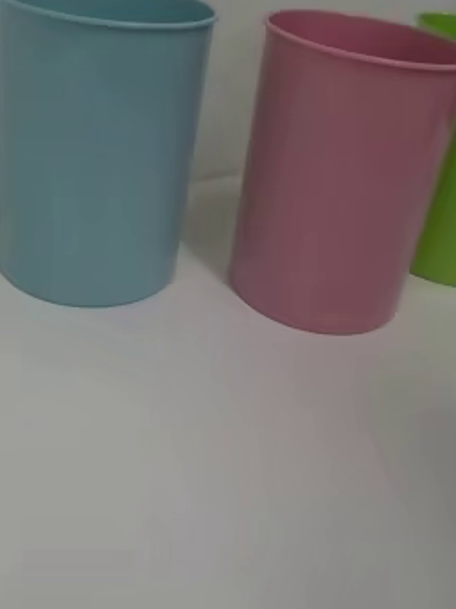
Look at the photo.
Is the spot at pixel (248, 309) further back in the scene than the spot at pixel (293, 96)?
Yes.
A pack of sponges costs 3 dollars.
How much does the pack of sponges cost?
3 dollars
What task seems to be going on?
Unclear, possibly sorting into containers
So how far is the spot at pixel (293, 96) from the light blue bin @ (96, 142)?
13.4 centimeters.
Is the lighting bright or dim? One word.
Dim
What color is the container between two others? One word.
Pink
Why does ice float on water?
Ice floats because it is less dense than liquid water.
